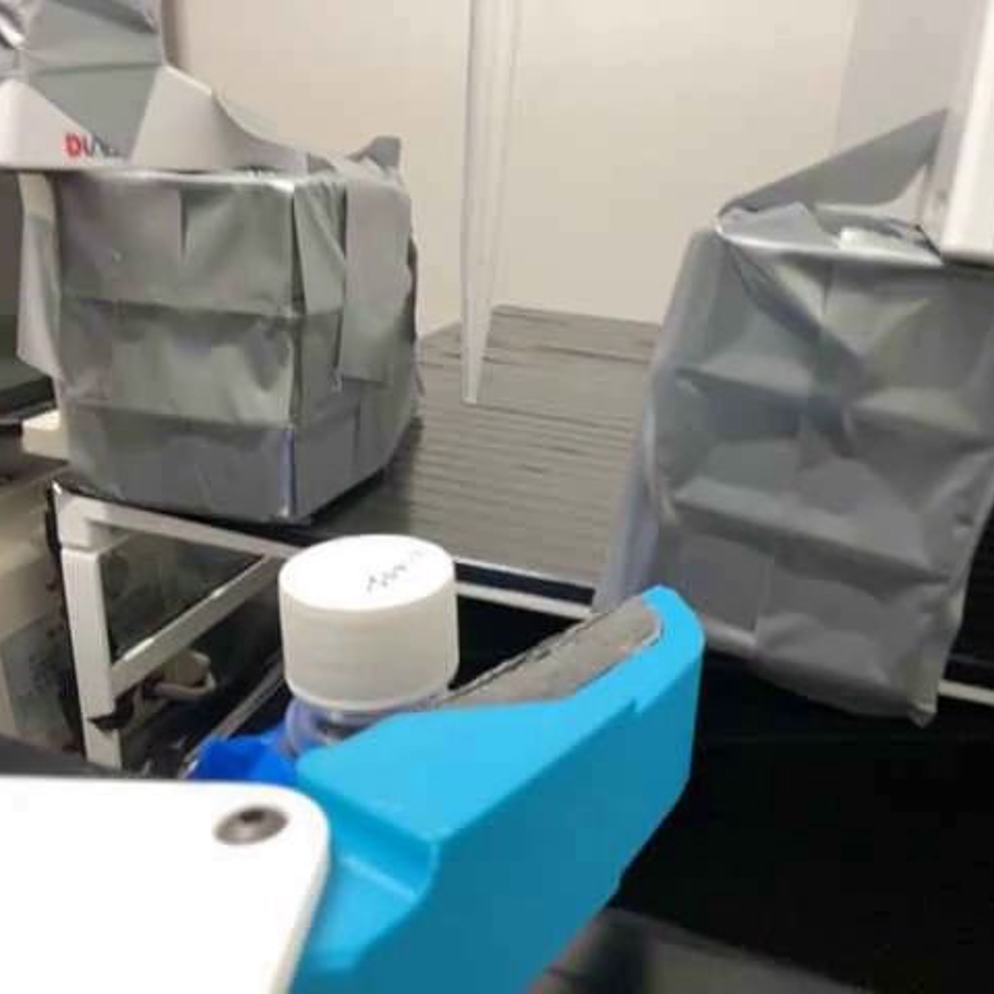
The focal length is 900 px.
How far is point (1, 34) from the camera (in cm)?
26.1
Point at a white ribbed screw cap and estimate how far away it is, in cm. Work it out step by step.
Location: (367, 601)
Edge pixels: (283, 629), (454, 617)
Span in pixels = √((454 − 283)² + (629 − 617)²) = 171 px
Physical span ≈ 3.7 cm
Distance from the camera = focal length × physical span ÷ span in pixels = 900 × 3.7 ÷ 171 = 19.5 cm
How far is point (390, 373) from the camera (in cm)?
35.6
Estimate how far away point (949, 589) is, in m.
0.227
